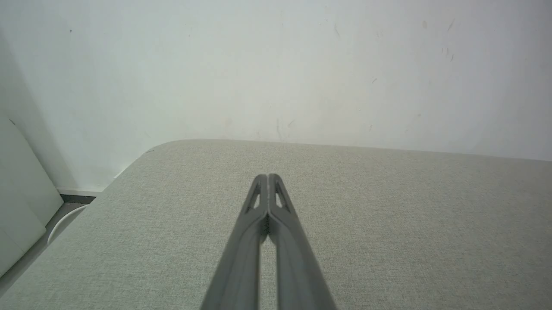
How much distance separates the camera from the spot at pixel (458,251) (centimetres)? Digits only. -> 21.9
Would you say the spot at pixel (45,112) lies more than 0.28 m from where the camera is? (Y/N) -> Y
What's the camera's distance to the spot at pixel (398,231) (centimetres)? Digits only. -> 24.4
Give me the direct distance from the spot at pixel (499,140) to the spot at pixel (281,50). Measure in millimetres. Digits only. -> 719
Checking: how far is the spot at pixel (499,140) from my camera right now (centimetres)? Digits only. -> 61.8
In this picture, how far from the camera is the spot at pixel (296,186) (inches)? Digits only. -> 12.5
